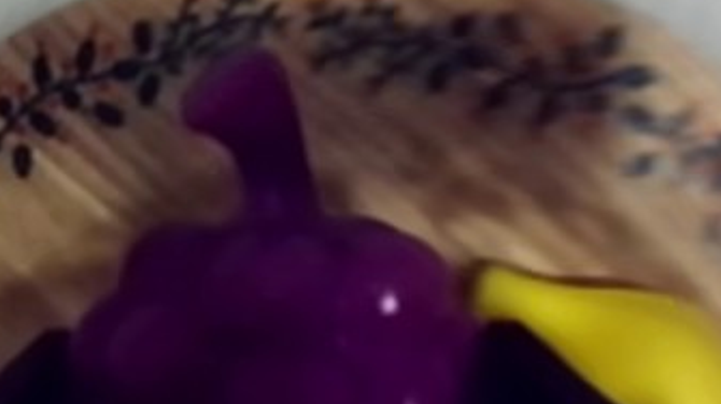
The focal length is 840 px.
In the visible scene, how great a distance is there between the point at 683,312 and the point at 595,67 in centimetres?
5.9

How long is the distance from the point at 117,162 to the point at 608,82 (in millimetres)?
113

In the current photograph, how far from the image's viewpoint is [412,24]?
185 millimetres

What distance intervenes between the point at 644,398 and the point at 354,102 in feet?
0.295

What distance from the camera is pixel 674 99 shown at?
18.4cm

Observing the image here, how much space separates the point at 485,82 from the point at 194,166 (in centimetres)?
6.7

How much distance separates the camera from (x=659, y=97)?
18.4 centimetres

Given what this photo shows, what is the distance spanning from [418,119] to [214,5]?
0.175 feet

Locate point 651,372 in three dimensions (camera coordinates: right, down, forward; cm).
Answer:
(5.9, 3.5, 16.1)

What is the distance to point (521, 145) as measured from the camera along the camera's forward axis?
0.185 meters

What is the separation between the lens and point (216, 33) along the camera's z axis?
18.5cm

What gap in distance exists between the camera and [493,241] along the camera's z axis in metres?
0.184

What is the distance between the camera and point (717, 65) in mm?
186

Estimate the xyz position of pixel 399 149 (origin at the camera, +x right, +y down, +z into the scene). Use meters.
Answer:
(0.009, -0.012, 0.185)

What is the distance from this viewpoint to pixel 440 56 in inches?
7.29

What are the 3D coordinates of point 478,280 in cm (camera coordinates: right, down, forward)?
(2.6, 1.7, 18.0)

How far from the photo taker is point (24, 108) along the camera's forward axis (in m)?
0.183

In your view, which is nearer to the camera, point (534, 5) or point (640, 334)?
point (640, 334)

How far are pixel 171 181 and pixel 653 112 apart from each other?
11.1 cm

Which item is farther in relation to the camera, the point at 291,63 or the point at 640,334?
the point at 291,63
